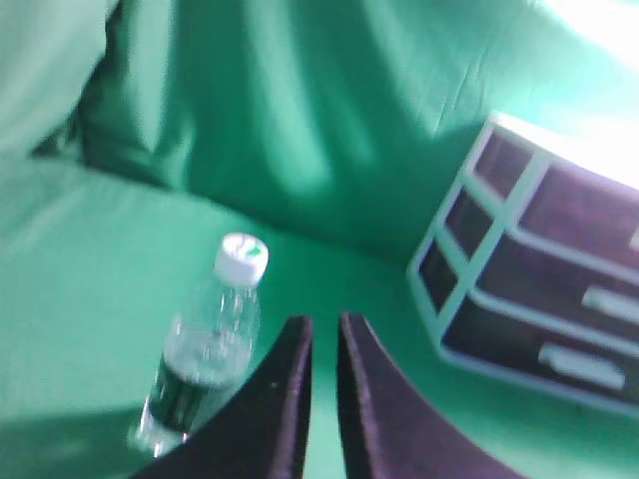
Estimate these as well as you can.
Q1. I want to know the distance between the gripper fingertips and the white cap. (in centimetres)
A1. 19.4

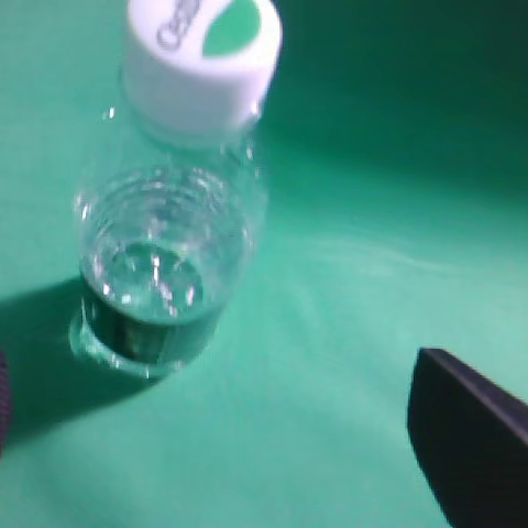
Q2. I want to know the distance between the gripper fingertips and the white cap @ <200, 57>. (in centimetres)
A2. 7.0

